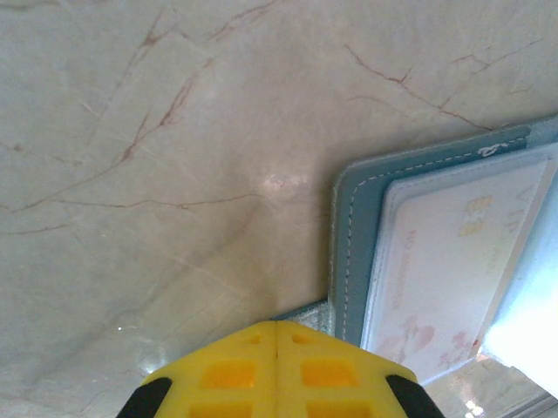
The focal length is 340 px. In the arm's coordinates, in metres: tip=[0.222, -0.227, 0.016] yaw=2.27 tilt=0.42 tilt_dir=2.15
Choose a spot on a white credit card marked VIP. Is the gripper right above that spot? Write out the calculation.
White credit card marked VIP: pixel (446, 243)
Spot straight below the gripper: (273, 332)
Error right in the picture ~ 0.047 m
Error up in the picture ~ 0.023 m
Picture right, in the arm's axes = (cos(yaw), sin(yaw)) = (cos(2.27), sin(2.27)) = (-0.644, 0.765)
Picture up, in the arm's axes = (-sin(yaw), cos(yaw)) = (-0.765, -0.644)
Move = error right * picture right + error up * picture up = 0.047 * (-0.644, 0.765) + 0.023 * (-0.765, -0.644) = (-0.048, 0.021) m
Goal = tip + move = (0.222, -0.227) + (-0.048, 0.021) = (0.174, -0.206) m
Distance to move = sqrt((-0.048)**2 + 0.021**2) = 0.052 m
Lined up (within 0.02 m)? 0.052 >= 0.02, so no
